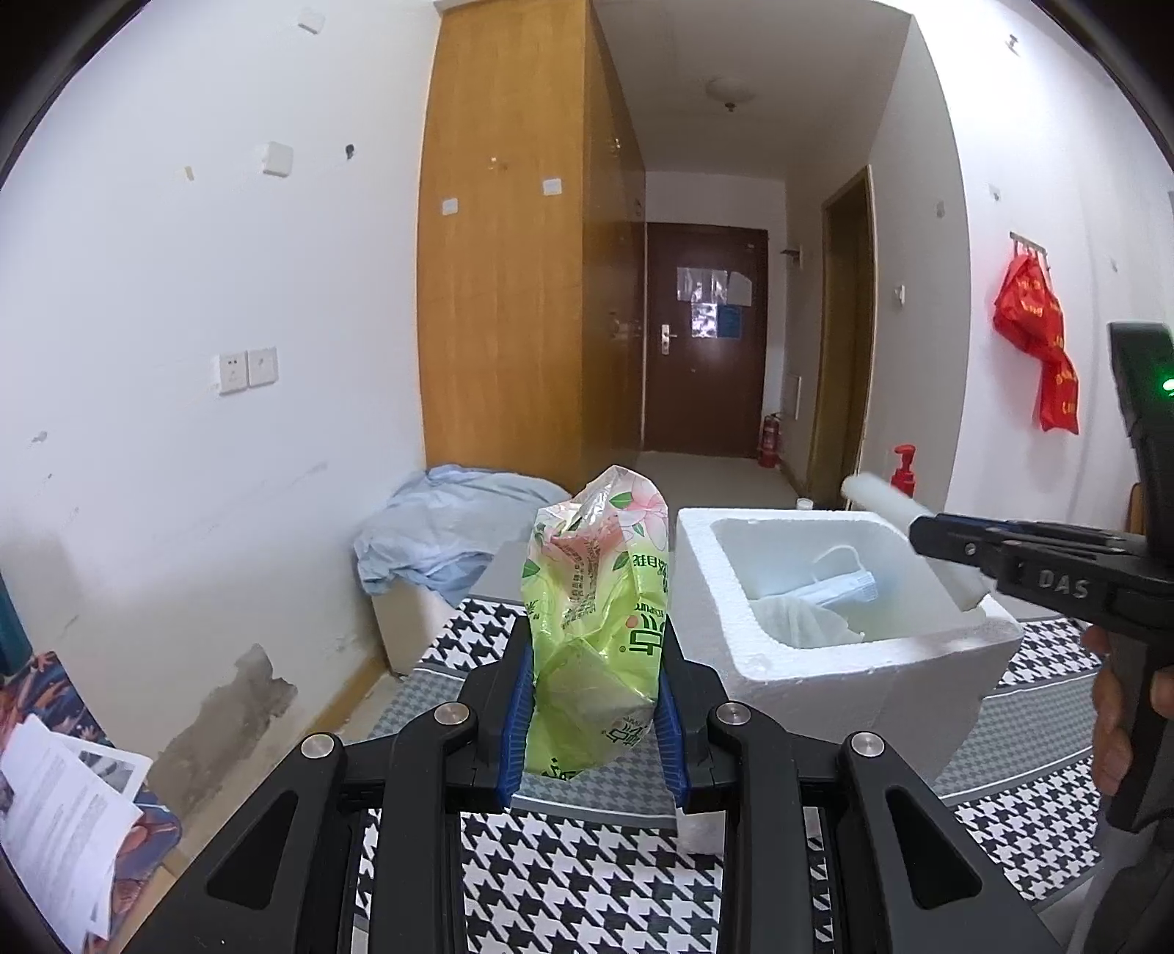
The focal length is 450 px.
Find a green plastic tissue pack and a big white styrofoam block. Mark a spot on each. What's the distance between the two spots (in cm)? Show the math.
Green plastic tissue pack: at (596, 568), depth ≈ 11.4 cm
Big white styrofoam block: at (915, 684), depth ≈ 15.1 cm
Offset across the image ≈ 15.5 cm
Depth offset = 15.1 - 11.4 = 3.7 cm
Straight-line distance = sqrt(offset across the image^2 + depth offset^2) = sqrt(15.5^2 + 3.7^2) = 15.9 cm
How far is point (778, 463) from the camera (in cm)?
357.0
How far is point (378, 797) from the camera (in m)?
0.06
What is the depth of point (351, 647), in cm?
120.1
